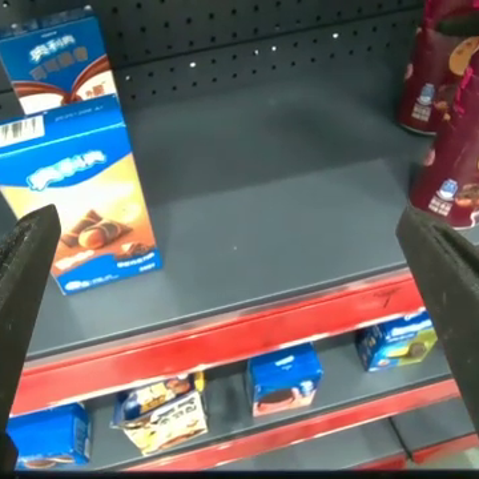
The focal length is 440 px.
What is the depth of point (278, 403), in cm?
66.7
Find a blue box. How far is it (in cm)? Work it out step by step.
Pixel: (51, 48)
Opposite edges: (7, 72), (104, 48)
Size in pixels = sqrt((104 - 7)**2 + (72 - 48)**2) = 100 px
Physical size ~ 8.3 cm
Depth = focal length * physical size / size in pixels = 440 * 8.3 / 100 = 36.5 cm
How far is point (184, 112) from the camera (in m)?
0.51
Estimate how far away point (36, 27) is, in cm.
35.0
